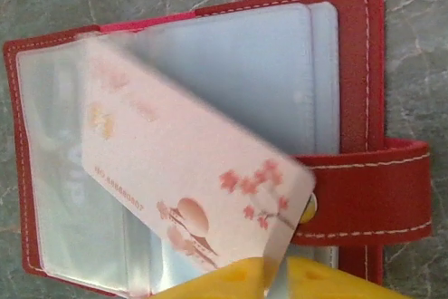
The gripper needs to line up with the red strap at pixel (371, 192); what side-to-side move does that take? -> Right by 22 millimeters
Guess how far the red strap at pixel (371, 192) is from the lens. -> 81 millimeters
